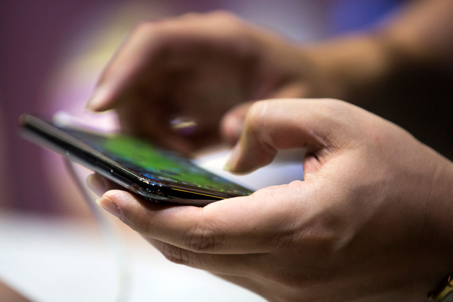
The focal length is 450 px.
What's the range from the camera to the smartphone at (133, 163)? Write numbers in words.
twenty-one centimetres
